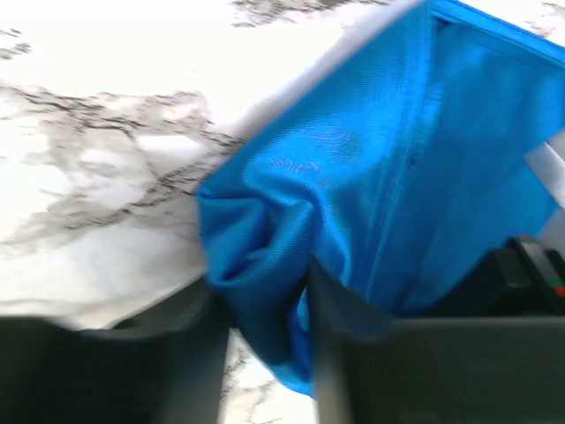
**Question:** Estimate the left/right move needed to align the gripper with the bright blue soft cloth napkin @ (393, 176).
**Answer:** 57 millimeters to the right

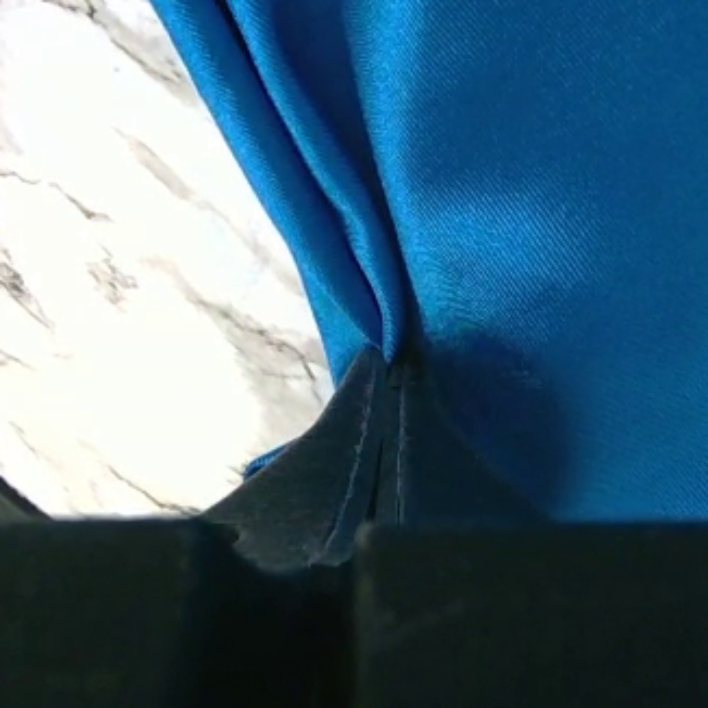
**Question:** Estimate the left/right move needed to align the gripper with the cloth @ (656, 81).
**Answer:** 34 millimeters to the right

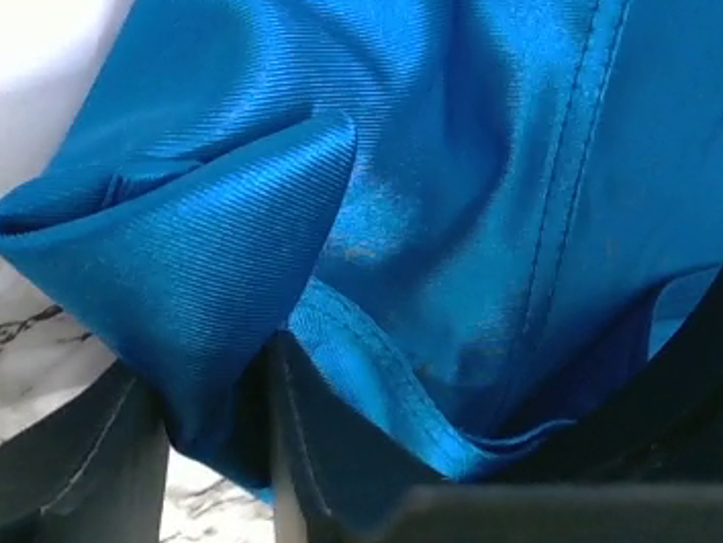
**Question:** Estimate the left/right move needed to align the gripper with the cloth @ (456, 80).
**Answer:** 44 millimeters to the right

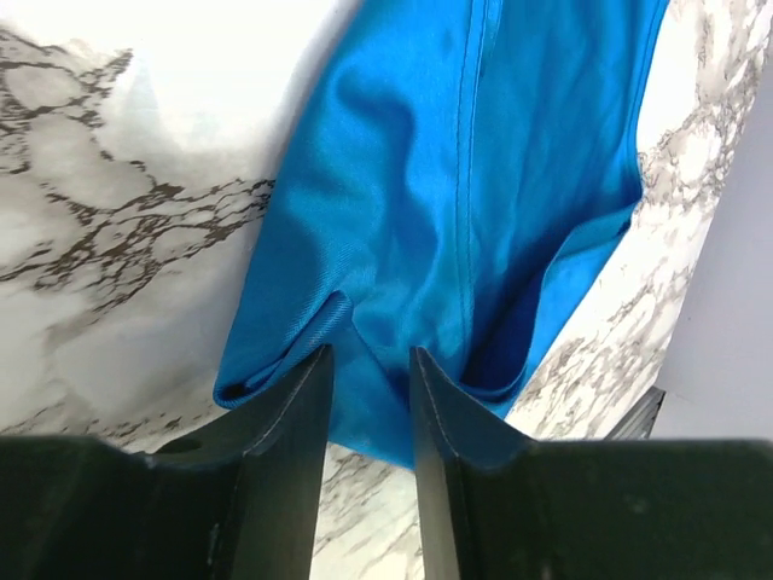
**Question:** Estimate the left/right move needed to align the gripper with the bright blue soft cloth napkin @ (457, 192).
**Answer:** 33 millimeters to the right

